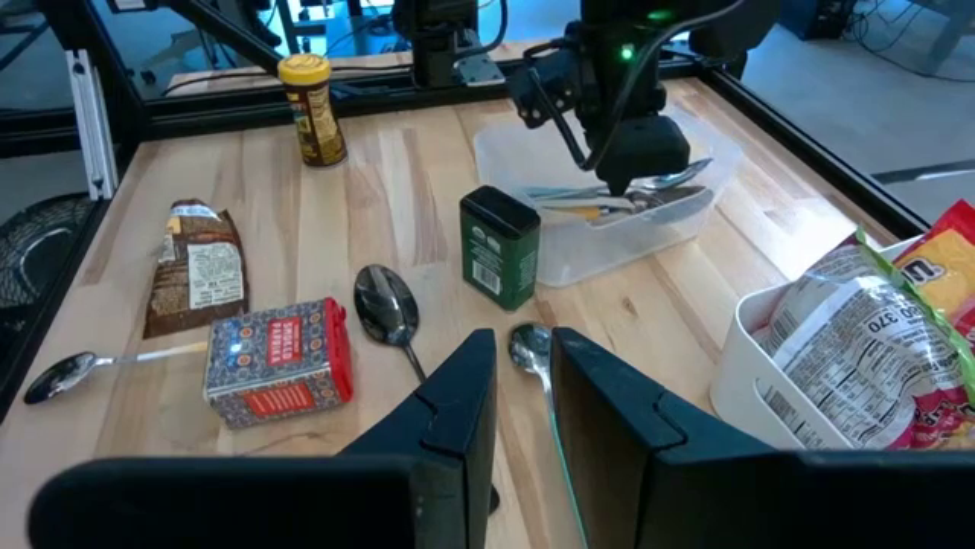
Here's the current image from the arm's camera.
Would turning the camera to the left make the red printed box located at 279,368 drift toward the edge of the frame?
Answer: no
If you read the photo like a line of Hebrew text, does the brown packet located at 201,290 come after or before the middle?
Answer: after
